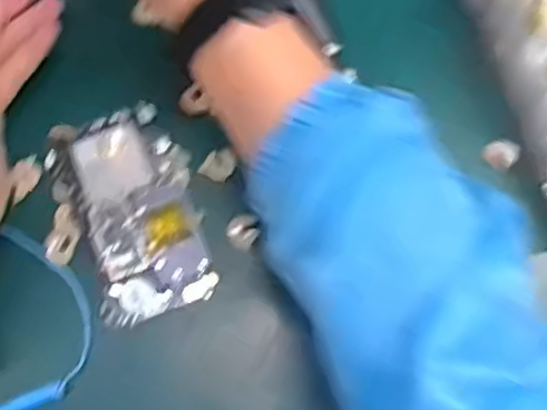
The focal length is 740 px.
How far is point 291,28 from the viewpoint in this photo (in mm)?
349

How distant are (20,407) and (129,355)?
2.66 inches

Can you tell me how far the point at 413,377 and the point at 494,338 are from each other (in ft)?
0.125

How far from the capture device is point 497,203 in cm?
34.2

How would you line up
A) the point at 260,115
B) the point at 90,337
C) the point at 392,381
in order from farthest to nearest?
the point at 90,337
the point at 260,115
the point at 392,381

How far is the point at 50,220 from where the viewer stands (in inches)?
17.33

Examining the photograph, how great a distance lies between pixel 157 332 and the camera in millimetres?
425

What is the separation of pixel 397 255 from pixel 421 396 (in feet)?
0.192

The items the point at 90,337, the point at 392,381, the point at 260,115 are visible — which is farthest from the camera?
the point at 90,337

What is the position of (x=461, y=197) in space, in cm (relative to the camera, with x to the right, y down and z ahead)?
(8.0, -0.3, 33.5)

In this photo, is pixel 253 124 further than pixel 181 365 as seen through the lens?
No

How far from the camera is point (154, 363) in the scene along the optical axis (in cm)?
42.2

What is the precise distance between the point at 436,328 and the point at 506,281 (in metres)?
0.037

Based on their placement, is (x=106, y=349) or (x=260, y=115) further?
(x=106, y=349)

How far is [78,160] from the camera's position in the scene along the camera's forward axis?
1.443ft

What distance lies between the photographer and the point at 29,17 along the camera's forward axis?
0.429 m

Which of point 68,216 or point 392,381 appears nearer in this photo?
point 392,381

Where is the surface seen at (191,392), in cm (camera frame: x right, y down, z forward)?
(-4.8, 10.7, 41.8)

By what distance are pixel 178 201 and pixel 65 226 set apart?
71mm

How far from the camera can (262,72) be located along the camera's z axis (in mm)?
342

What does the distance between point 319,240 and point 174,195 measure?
134mm

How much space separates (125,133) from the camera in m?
0.448

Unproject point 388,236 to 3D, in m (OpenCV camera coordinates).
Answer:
(0.047, 0.014, 0.324)
